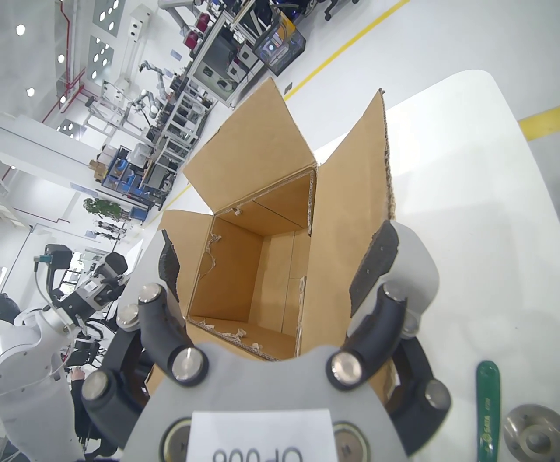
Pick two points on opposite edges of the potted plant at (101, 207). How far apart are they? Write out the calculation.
Real span: about 92.0 cm
Edges: (83, 203), (121, 213)
Apparent span = sqrt((121 - 83)^2 + (213 - 203)^2) = 39 px
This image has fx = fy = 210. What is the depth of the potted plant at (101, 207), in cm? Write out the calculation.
Distance = focal length * real span / apparent span = 210 * 92.0 / 39 = 495.4 cm
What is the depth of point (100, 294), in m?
0.384
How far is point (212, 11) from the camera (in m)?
2.618
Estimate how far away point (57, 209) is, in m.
5.090
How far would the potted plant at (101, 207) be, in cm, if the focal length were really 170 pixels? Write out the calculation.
Distance = focal length * real span / apparent span = 170 * 92.0 / 39 = 401.0 cm
